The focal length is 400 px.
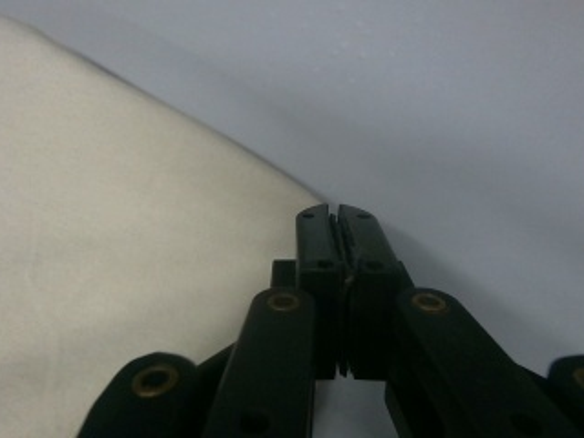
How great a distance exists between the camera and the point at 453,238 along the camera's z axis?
11.9cm

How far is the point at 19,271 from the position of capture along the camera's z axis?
0.117m

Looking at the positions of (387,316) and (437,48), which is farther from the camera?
(437,48)

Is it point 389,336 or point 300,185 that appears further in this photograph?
point 300,185

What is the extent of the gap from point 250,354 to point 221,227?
0.217 feet

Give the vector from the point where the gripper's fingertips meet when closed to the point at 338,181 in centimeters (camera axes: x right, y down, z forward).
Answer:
(0.6, -1.8, 1.4)

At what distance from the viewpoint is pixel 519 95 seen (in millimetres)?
137

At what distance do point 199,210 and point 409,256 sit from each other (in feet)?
0.213

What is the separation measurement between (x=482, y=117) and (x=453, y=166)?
2.3cm

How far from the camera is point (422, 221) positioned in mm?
121

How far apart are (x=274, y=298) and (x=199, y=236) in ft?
0.175

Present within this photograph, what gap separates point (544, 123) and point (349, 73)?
0.068m

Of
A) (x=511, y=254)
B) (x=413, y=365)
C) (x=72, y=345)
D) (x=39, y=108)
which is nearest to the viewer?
(x=413, y=365)

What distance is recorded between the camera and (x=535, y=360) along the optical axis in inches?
4.20

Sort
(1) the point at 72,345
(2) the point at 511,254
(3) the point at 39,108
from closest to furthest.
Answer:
(1) the point at 72,345 → (2) the point at 511,254 → (3) the point at 39,108

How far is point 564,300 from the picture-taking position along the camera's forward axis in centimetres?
11.2

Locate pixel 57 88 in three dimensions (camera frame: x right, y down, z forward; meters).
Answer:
(-0.084, -0.047, 0.141)

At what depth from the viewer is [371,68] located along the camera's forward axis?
0.467ft

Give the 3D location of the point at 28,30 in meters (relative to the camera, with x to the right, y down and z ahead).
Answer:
(-0.102, -0.073, 0.152)

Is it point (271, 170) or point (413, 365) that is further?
point (271, 170)

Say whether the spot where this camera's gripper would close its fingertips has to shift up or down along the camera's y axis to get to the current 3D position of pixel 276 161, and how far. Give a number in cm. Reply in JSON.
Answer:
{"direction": "up", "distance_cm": 2.5}

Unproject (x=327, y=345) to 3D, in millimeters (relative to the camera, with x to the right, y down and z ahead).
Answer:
(7, 26, 80)

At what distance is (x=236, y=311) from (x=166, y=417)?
4.5 centimetres

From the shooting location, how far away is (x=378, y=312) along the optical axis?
7.7 centimetres

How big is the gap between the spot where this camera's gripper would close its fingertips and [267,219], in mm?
20

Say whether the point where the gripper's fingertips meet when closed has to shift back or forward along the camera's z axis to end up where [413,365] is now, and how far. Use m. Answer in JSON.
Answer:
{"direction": "back", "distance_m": 0.048}

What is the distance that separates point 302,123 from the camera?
0.134 m
